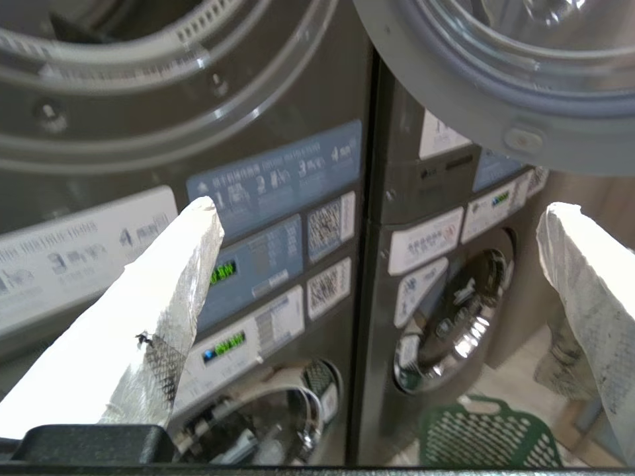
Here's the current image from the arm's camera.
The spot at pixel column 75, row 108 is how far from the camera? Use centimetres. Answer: approx. 39.0 centimetres
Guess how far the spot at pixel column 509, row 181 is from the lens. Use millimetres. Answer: approx. 1028 millimetres
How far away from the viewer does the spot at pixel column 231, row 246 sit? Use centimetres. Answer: approx. 56.3 centimetres
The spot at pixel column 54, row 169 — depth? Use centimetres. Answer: approx. 39.4 centimetres
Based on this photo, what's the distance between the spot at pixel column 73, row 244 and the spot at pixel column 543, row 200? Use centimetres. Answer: approx. 126.7 centimetres
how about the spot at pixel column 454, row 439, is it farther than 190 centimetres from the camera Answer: no
